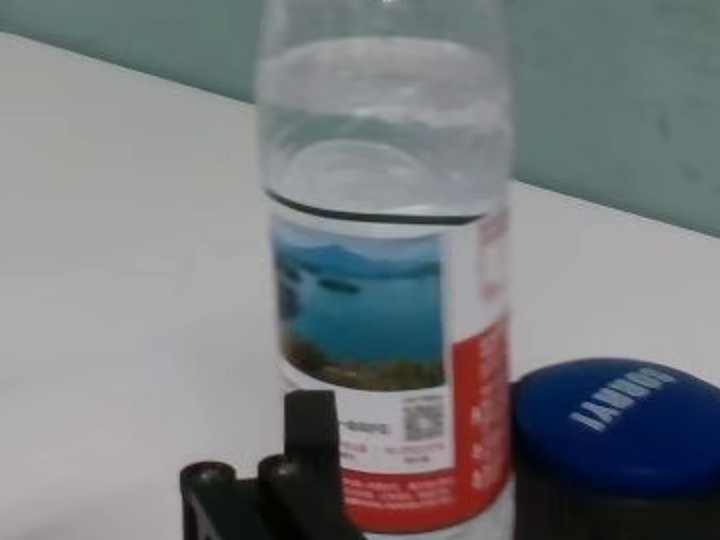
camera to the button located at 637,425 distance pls 32.4 cm
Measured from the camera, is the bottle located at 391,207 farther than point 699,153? no
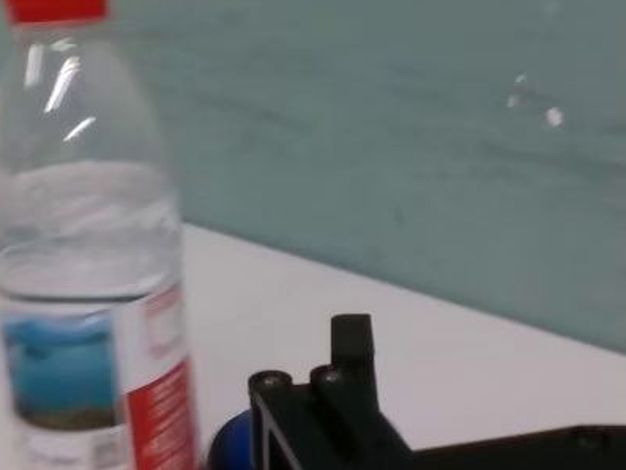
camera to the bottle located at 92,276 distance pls 30.3 cm
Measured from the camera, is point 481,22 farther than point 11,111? yes
